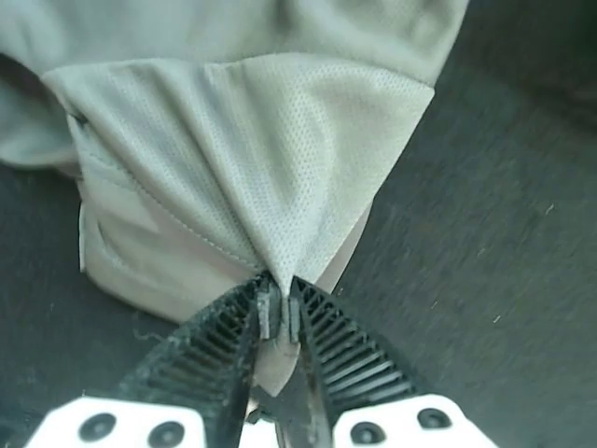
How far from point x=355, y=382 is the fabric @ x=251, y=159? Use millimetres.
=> approx 85 mm
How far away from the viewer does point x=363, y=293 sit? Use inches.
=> It's 8.6 in away.
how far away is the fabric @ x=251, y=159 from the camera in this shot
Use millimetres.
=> Estimated at 148 mm.
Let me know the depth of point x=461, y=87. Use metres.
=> 0.189 m.
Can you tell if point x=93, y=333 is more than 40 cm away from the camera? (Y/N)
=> N.
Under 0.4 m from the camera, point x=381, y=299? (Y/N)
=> Y.
